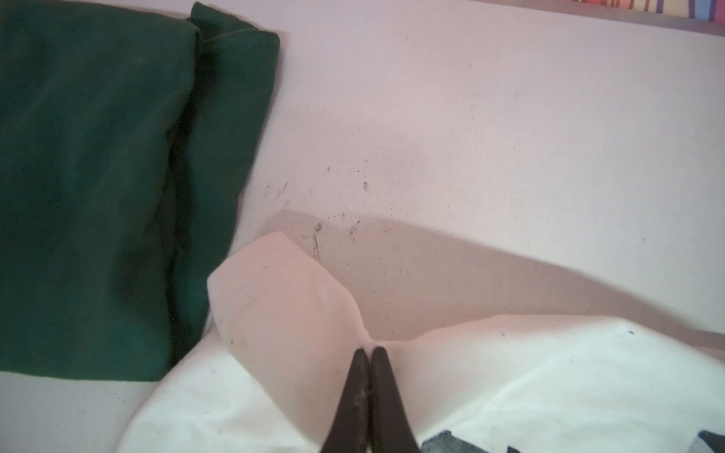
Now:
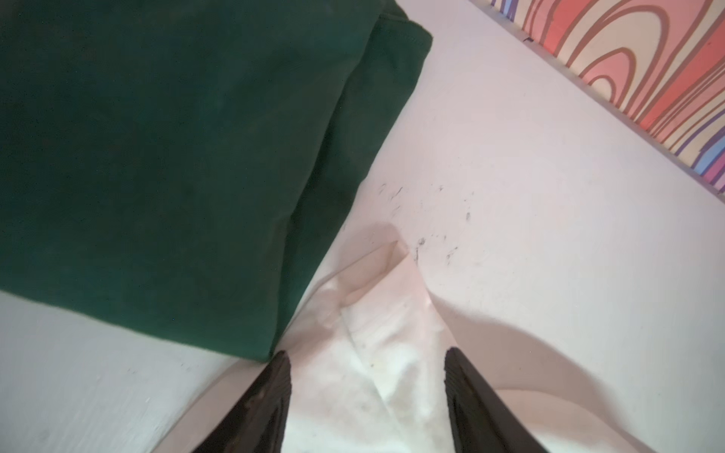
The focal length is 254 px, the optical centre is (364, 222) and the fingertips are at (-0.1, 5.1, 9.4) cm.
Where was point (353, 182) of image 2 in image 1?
[229, 195]
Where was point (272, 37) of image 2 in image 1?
[96, 105]
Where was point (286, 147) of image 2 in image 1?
[126, 189]
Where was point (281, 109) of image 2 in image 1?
[116, 159]
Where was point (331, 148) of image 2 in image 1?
[193, 175]
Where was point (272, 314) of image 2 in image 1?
[160, 336]
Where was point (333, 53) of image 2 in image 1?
[160, 92]
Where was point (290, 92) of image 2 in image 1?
[121, 142]
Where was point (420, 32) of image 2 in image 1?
[256, 35]
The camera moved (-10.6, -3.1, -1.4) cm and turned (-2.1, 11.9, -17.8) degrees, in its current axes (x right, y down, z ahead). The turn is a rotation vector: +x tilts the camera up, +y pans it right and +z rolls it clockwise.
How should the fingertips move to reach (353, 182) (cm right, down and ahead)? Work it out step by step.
Same point in image 1: (229, 195)
Lens distortion: small
Without the rotation = (229, 195) rotated by (2.1, -11.9, 17.8) degrees = (171, 126)
Parallax in x = 171 − 353 = -182 px
Pixels from centre = 171 − 364 = -193 px
Depth = (focal length × move right − pixels from centre × move ahead) ÷ parallax = (254 × (-10.6) − (-193) × (-1.4)) ÷ (-182) = (-2692.4 − 270.2) ÷ (-182) = -2962.6 ÷ (-182) = 16.3 cm
Right of the camera ≈ -0.7 cm
Down from the camera ≈ -2.4 cm
From the fingertips = (right, down, depth) − fingertips = (-0.7, -2.4, 16.3) − (-0.1, 5.1, 9.4) = (-0.6, -7.5, 6.9) cm
Between the fingers? no
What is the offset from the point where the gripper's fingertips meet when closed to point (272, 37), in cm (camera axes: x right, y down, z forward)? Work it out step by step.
Same point in image 1: (96, 105)
Lens distortion: small
Without the rotation = (96, 105) rotated by (2.1, -11.9, 17.8) degrees = (15, -54)
Parallax in x = 15 − 272 = -257 px
Pixels from centre = 15 − 364 = -349 px
Depth = (focal length × move right − pixels from centre × move ahead) ÷ parallax = (254 × (-10.6) − (-349) × (-1.4)) ÷ (-257) = (-2692.4 − 488.6) ÷ (-257) = -3181 ÷ (-257) = 12.4 cm
Right of the camera ≈ -4.5 cm
Down from the camera ≈ -8.5 cm
From the fingertips = (right, down, depth) − fingertips = (-4.5, -8.5, 12.4) − (-0.1, 5.1, 9.4) = (-4.4, -13.6, 3.0) cm
Between the fingers? no
